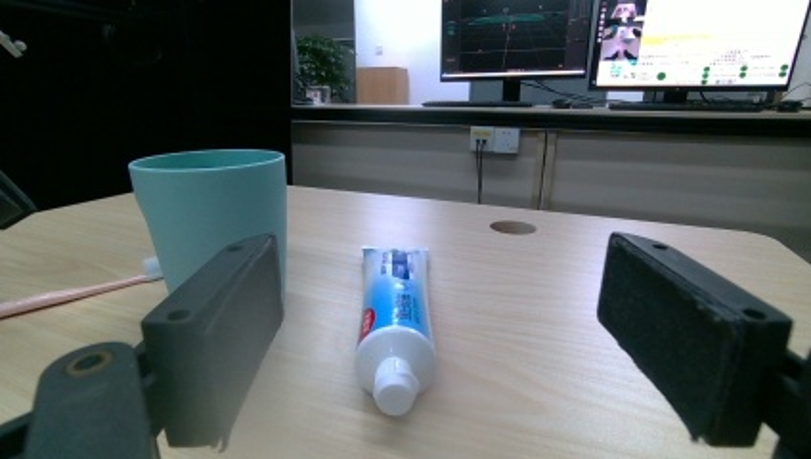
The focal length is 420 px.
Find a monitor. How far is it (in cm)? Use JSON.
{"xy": [513, 41], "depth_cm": 165.3}
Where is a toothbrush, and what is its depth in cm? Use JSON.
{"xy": [52, 299], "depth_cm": 28.5}
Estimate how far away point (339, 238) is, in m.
0.41
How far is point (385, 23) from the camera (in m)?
2.69
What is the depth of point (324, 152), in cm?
170.1
